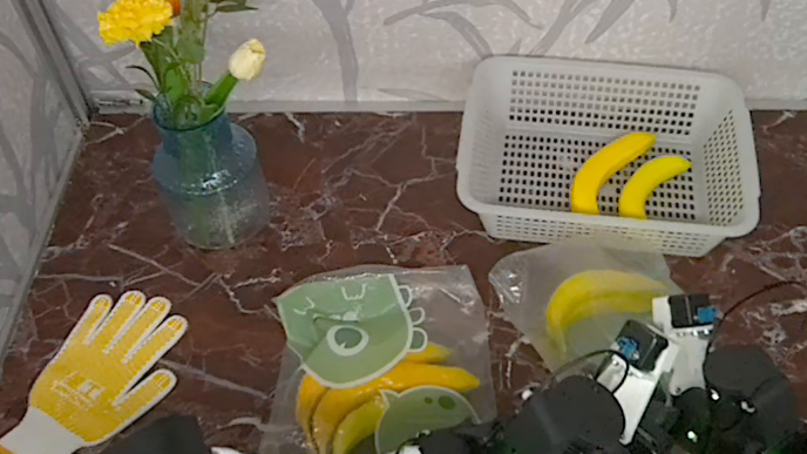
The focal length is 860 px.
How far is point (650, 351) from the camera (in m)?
0.68
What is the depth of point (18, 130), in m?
1.12
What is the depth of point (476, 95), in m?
1.13
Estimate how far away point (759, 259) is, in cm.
107.3
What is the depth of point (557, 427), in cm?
58.8
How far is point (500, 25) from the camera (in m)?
1.17
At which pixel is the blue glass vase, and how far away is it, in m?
(209, 180), 1.003 m
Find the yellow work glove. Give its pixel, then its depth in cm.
(106, 375), 95.8 cm
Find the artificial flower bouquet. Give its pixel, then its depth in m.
(168, 22), 0.879 m
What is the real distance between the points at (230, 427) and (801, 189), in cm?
78.1
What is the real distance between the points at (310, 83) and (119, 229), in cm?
33.1
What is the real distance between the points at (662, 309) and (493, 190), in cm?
36.4
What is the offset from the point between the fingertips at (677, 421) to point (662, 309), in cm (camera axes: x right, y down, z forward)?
-0.5, -9.6, 3.5
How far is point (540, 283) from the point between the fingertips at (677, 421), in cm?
23.7
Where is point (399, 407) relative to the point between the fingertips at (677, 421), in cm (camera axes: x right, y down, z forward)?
-25.9, 1.9, 12.2
